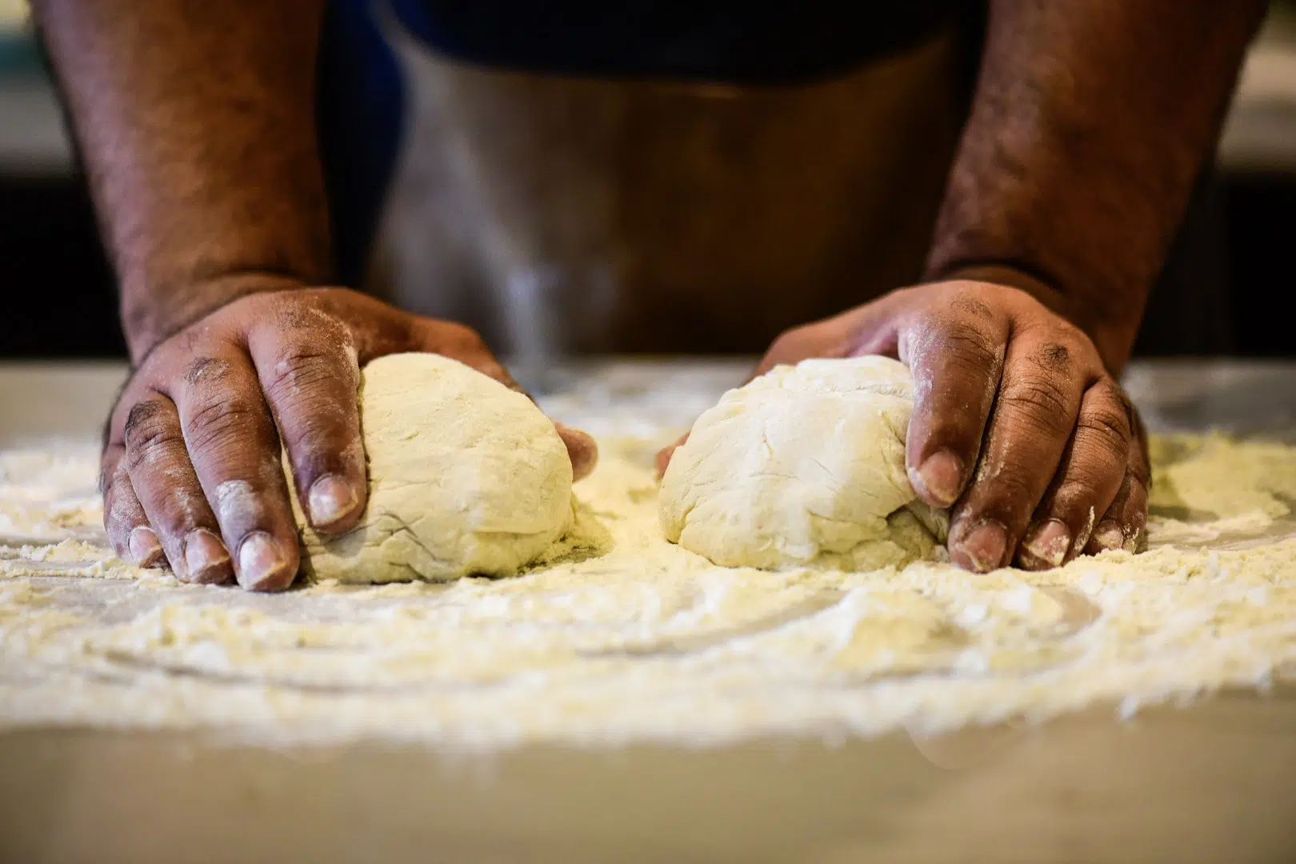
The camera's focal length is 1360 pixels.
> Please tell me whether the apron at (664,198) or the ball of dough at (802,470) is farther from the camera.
Looks like the apron.
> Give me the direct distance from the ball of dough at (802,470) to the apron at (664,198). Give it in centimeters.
It comes to 31.9 centimetres.
